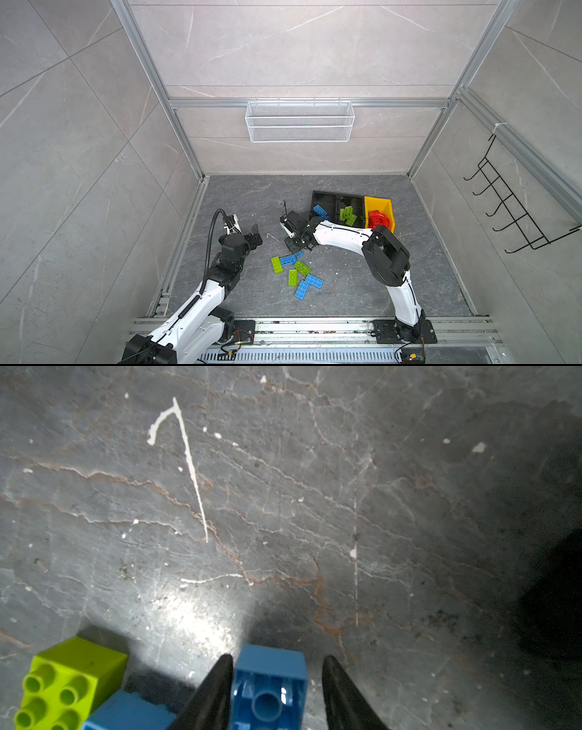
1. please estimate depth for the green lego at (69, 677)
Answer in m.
0.093 m
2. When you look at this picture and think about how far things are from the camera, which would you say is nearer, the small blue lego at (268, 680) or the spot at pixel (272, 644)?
The small blue lego at (268, 680)
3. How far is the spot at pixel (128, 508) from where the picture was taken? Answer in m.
0.107 m
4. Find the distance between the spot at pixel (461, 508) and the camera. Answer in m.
0.102 m
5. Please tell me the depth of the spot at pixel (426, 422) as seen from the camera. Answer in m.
0.100 m
